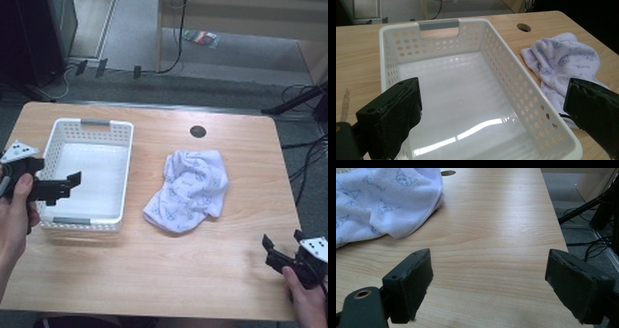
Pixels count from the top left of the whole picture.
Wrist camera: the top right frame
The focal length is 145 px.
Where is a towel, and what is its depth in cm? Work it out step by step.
Pixel: (566, 58)
Edge pixels: (541, 84), (596, 51)
Size in the image = √((596 - 541)² + (84 - 51)²) = 64 px
Physical size ≈ 13.5 cm
Depth = focal length × physical size / size in the image = 145 × 13.5 / 64 = 30.6 cm
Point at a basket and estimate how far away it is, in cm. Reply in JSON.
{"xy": [386, 50], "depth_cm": 23.5}
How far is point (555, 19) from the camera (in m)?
0.561
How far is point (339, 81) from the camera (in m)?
0.264
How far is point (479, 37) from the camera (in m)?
0.342
